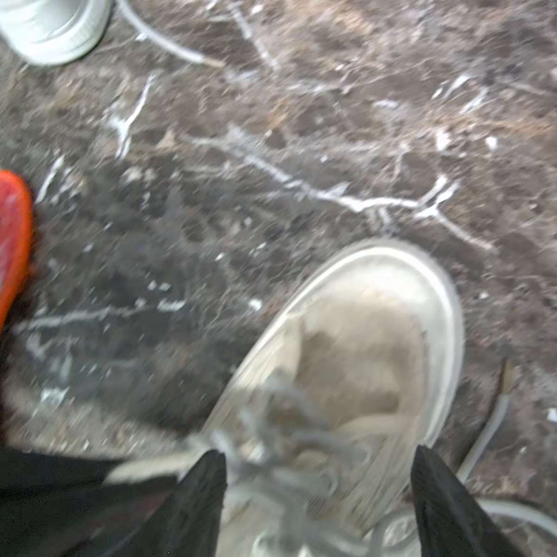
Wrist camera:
What's the lateral misalignment of the shoe at (x=51, y=31) relative to the jaws?
(A) right 20.8 cm
(B) left 20.8 cm
B
depth from camera for the shoe at (x=51, y=31)
(A) 15.2 cm
(B) 24.4 cm
B
Figure out if the end effector must move up or down in its own image frame to point at the shoe at (x=51, y=31).
(A) down
(B) up
B
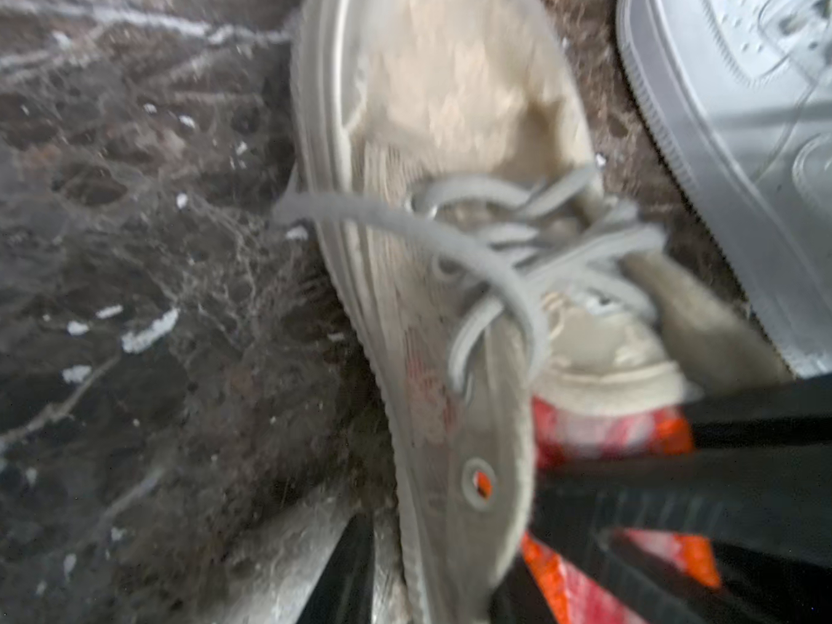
What's the lateral misalignment of the shoe at (x=831, y=114) relative to the jaws?
(A) right 21.1 cm
(B) left 21.1 cm
A
depth from camera for the shoe at (x=831, y=114)
(A) 14.5 cm
(B) 7.0 cm
(C) 10.1 cm
(D) 21.0 cm
D
Figure out if the end effector must move up or down in its own image frame to point at the shoe at (x=831, y=114).
(A) down
(B) up
B
